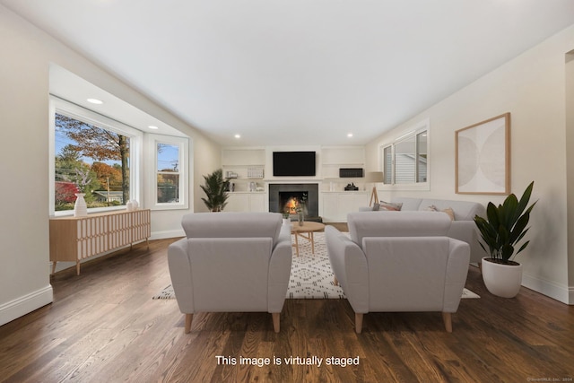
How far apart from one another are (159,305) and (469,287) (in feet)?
10.3

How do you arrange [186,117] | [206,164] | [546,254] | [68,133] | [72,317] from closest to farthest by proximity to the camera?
1. [72,317]
2. [546,254]
3. [68,133]
4. [186,117]
5. [206,164]

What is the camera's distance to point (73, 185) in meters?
3.32

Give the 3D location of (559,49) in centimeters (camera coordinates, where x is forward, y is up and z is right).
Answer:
(210, 132, 254)

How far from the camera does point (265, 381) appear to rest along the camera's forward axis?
47.8 inches

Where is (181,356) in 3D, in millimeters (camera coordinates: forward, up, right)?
(1409, -1032, -659)

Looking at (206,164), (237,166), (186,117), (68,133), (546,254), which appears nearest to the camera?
(546,254)

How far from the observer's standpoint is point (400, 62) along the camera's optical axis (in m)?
2.52

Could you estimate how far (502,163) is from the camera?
8.76 feet

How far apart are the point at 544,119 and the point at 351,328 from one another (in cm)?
276

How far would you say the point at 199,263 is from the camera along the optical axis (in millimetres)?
1567

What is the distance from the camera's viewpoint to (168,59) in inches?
96.7

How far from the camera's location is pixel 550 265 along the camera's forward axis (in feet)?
7.18

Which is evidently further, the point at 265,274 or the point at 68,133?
the point at 68,133

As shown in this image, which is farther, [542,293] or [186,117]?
[186,117]

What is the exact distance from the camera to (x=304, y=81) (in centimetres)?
298

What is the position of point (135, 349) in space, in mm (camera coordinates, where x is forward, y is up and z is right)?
(1477, -1034, -990)

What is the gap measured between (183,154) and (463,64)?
5.15 metres

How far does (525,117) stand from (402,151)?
2691 millimetres

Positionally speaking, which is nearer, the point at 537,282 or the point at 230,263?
the point at 230,263

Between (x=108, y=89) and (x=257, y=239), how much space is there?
284cm

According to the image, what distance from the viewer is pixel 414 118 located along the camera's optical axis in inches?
178

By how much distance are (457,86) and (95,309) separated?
4.98m
